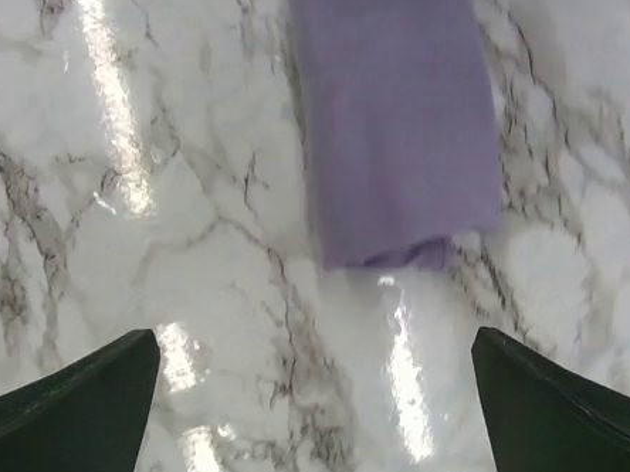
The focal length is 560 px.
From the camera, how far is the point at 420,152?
25.3 cm

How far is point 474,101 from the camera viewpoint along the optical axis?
0.26 m

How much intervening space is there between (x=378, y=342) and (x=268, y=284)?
0.06 meters

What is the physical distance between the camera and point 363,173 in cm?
25.7

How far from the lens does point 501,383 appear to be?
12.4 centimetres

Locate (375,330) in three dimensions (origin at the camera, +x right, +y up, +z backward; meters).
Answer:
(0.031, -0.049, -0.283)

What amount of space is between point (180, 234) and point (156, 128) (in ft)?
0.18

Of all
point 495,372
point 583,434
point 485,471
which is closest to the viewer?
point 583,434

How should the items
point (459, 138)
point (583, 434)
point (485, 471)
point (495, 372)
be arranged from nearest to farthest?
point (583, 434), point (495, 372), point (459, 138), point (485, 471)

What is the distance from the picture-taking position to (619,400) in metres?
0.09

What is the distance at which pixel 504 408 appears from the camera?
0.397ft

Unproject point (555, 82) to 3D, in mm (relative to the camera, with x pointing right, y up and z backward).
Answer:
(125, 79, -288)

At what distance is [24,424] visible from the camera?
8.7 cm

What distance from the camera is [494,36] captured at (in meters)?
0.29

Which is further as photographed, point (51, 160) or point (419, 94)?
point (51, 160)

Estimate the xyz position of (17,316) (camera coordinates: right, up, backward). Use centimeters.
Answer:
(-15.0, -4.1, -28.2)

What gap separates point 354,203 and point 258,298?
0.231 ft

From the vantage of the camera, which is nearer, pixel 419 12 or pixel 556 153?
pixel 419 12

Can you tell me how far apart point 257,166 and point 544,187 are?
0.486 ft

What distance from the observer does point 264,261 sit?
284 millimetres

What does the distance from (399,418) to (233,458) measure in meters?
0.09

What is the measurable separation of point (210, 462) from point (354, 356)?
92 millimetres

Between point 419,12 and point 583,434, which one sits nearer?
point 583,434
